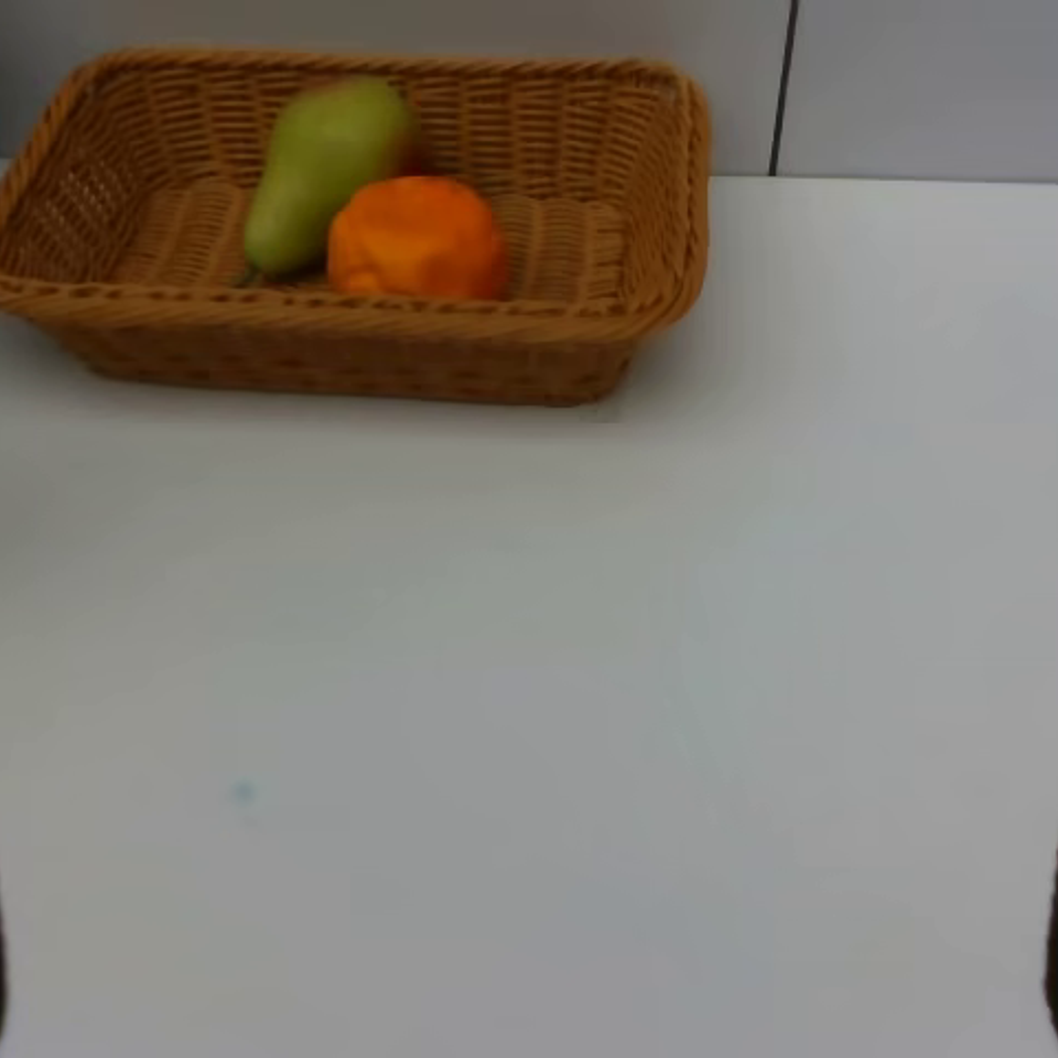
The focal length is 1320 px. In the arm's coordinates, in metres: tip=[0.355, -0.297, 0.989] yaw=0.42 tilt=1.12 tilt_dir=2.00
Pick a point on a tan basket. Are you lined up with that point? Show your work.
Tan basket: at (633, 331)
Spot straight below the gripper: below the image
Gap right in the image ≈ 0.049 m
Gap up in the image ≈ 0.330 m
Image right, in the arm's axes = (cos(yaw), sin(yaw)) = (cos(0.42), sin(0.42)) = (0.913, 0.408)
Image up, in the arm's axes = (-sin(yaw), cos(yaw)) = (-0.408, 0.913)
Move = gap right * image right + gap up * image up = 0.049 * (0.913, 0.408) + 0.330 * (-0.408, 0.913) = (-0.090, 0.321) m
Goal = tip + move = (0.355, -0.297) + (-0.090, 0.321) = (0.265, 0.024) m
Length of the move = sqrt((-0.090)^2 + 0.321^2) = 0.333 m
Lined up (within 0.02 m)? 0.333 >= 0.02, so no
